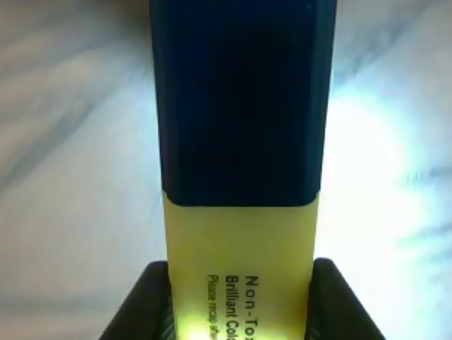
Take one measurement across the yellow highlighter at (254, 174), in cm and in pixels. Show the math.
Physical size: about 2.3 cm
Edge pixels: (163, 174), (319, 174)
Size in pixels = 319 - 163 = 156 px
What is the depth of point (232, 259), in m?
0.076
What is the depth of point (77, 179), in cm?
14.3
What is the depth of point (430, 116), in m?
0.131
